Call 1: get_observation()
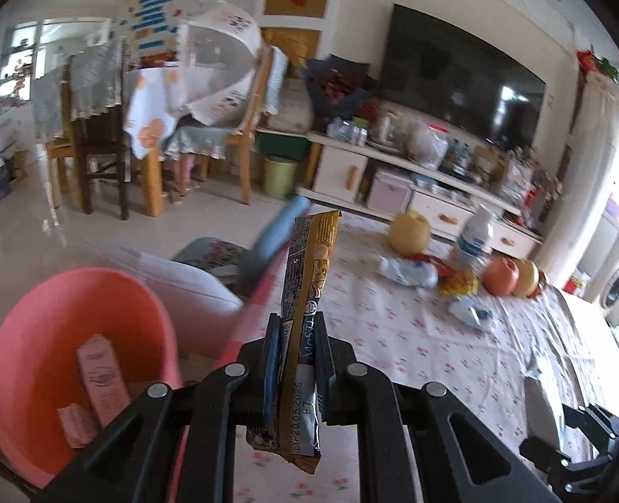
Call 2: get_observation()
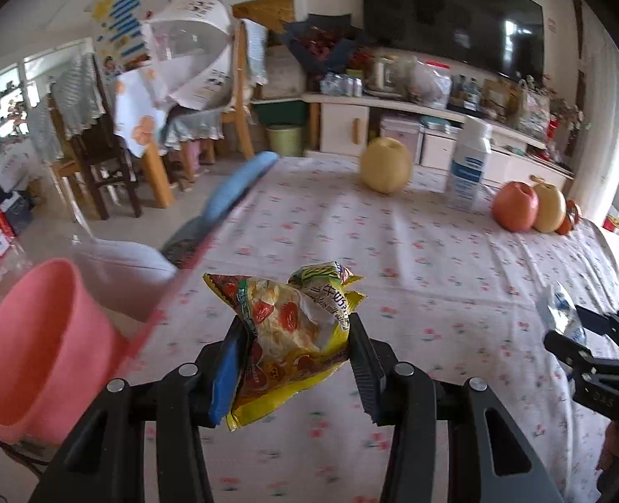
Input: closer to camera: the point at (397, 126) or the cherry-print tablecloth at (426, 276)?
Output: the cherry-print tablecloth at (426, 276)
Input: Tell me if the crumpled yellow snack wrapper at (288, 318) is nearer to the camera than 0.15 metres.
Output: yes
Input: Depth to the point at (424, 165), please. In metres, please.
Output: 1.21 metres
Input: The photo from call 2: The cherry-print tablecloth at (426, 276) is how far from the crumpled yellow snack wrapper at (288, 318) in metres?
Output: 0.18 metres
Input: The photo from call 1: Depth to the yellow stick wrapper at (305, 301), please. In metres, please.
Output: 0.12 metres
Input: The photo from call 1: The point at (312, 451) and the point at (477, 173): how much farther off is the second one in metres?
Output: 1.27 metres
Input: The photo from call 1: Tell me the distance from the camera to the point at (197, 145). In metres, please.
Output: 1.18 metres
